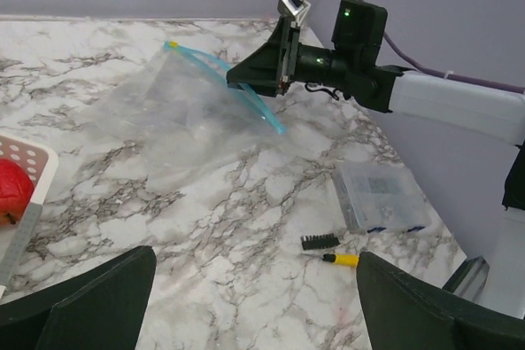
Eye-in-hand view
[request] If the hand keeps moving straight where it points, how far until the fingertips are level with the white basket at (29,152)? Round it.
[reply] 19 cm.
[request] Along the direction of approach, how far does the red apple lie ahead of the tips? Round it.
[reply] I'd say 15 cm.
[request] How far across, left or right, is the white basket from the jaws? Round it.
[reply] Something like 24 cm left.
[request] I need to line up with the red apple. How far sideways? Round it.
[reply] 24 cm left, roughly.
